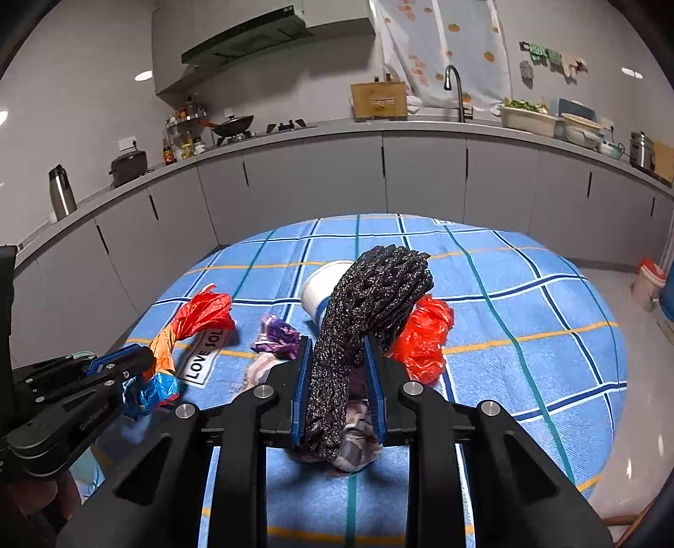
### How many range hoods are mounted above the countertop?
There is one range hood above the countertop.

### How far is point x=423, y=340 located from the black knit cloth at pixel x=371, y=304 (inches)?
3.6

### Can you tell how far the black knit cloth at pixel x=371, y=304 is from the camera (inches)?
5.0

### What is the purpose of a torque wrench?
A torque wrench is used to tighten a fastener to a specified torque.

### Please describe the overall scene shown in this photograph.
The photograph shows a kitchen with grey cabinets and a long countertop holding cookware, basins and other household items. In the foreground, black gripper jaws are positioned around a dark, speckled, textured item above a surface covered with a blue checked cloth. Crumpled plastic items and a white, cup-like object also lie on the cloth.

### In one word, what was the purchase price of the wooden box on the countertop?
Unknown

